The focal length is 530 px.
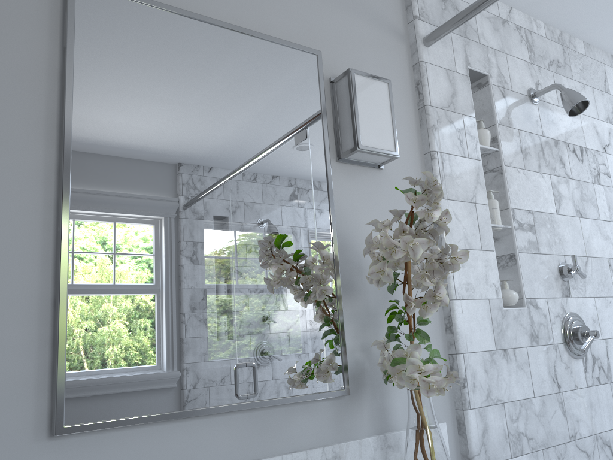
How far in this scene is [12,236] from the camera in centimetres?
104

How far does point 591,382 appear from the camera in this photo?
12.9 ft

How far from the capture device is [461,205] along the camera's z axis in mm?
5095

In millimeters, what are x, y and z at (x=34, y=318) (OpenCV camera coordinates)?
(-526, 172, 1027)

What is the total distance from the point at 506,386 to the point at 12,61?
400cm

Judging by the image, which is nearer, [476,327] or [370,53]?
[370,53]

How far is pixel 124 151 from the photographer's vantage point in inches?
46.1

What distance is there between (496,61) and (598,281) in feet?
8.28

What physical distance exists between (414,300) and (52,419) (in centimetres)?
81

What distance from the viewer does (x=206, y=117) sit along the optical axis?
1.31 metres

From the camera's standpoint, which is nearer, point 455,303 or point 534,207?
point 455,303

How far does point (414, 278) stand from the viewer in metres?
1.40

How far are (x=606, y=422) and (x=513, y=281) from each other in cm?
128

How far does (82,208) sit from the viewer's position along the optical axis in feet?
3.59

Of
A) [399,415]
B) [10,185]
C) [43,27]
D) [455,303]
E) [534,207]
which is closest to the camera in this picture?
[10,185]

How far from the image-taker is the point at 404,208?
1660 mm

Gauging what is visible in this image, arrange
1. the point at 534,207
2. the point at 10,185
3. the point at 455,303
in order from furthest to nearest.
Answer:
the point at 534,207 → the point at 455,303 → the point at 10,185

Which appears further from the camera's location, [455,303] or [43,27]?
[455,303]

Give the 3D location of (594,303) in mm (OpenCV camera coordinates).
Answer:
(2311, 589, 4265)

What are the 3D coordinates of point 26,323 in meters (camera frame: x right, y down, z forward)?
(-0.54, 0.18, 1.02)

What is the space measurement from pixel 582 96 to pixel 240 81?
4470mm

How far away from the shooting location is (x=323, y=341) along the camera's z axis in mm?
1354

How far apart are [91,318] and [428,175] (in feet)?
2.50
